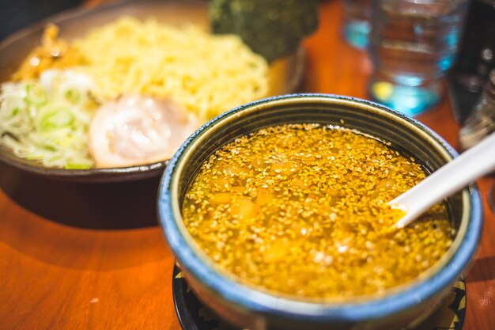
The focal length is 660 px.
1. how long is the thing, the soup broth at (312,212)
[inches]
Estimated 4.6 inches.
